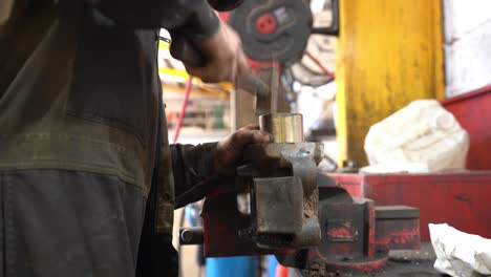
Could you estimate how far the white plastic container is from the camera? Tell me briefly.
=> About 160.9 centimeters from the camera.
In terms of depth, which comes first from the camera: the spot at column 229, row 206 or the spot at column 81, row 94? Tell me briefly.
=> Looks like the spot at column 81, row 94.
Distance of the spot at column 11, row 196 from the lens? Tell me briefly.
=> The spot at column 11, row 196 sits about 80.3 centimeters away.
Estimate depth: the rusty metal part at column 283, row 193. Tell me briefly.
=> Around 88.3 centimeters.
